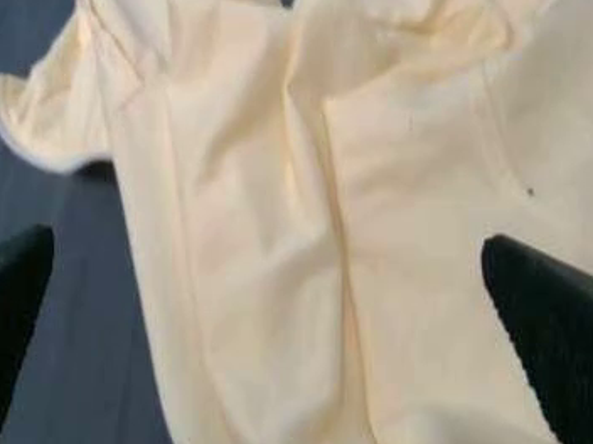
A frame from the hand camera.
**Question:** Where along the depth axis is pixel [310, 352], counting from the camera in mm? Reply in plain English.
**Answer:** Depth: 235 millimetres.

**Question:** Where along the depth axis is pixel [491, 24], counting from the camera in mm? Reply in plain English.
**Answer:** Depth: 302 millimetres.

**Question:** Where along the depth axis is the cloth at [361, 264], counting from the camera in mm? Reply in plain English.
**Answer:** Depth: 263 millimetres.

**Question:** Where along the depth axis is pixel [155, 280], counting from the camera in mm? Reply in plain English.
**Answer:** Depth: 261 millimetres.

**Question:** Where along the depth axis is pixel [401, 106], counting from the camera in mm? Reply in plain English.
**Answer:** Depth: 270 millimetres.

